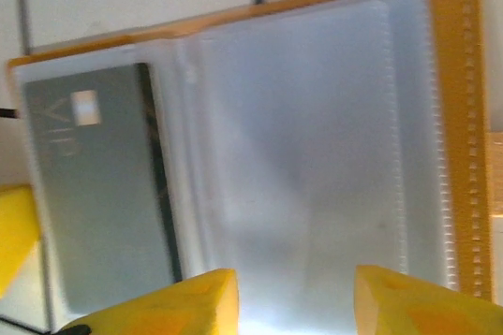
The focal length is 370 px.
**Question:** Tell me how far the end effector's fingertips are from the grey credit card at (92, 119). Roughly is fine. Tell me briefly.
**Answer:** The gap is 9 cm.

